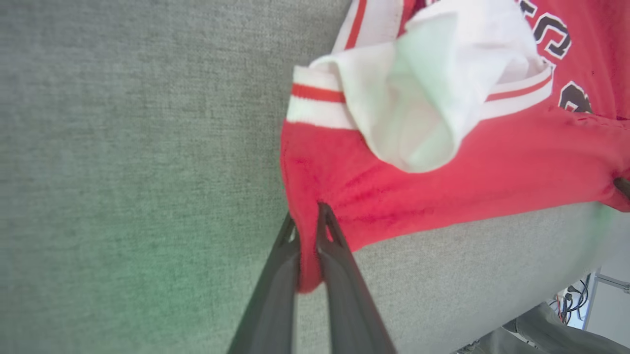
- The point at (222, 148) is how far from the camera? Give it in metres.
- 0.094m
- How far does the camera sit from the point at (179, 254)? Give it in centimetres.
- 9.5cm
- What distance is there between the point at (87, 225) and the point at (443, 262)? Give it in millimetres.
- 195mm
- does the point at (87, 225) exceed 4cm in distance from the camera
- yes
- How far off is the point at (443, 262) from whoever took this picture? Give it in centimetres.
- 16.9cm
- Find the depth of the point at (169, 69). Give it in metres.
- 0.082m
